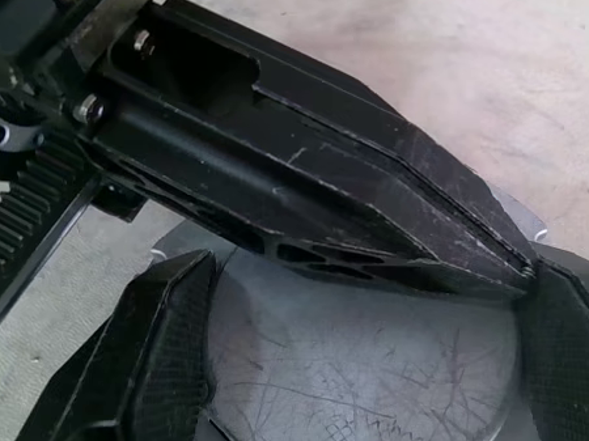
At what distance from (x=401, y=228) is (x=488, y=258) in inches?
0.75

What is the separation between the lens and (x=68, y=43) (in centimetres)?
7.1

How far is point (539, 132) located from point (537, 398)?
10.4cm

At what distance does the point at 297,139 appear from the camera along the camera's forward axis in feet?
0.256

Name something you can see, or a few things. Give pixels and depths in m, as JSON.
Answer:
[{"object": "round lid", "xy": [380, 406], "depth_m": 0.085}]

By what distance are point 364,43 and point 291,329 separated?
133mm

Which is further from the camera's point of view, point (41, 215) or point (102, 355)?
point (41, 215)

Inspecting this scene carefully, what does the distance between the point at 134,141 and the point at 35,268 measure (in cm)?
3.3

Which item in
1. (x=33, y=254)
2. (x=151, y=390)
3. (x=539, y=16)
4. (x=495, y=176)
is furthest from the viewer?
(x=539, y=16)

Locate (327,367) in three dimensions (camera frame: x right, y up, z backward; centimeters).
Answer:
(0.6, -2.5, -8.9)

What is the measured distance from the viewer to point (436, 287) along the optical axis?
0.296 ft

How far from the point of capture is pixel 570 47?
18.0cm

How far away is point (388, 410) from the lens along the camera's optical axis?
85 mm

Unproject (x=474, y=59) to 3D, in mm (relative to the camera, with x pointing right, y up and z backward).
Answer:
(64, 57, -182)

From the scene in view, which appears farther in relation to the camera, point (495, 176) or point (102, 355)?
point (495, 176)

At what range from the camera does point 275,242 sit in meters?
0.083

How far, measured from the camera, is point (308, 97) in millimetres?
80

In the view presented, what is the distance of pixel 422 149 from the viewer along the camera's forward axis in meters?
0.079
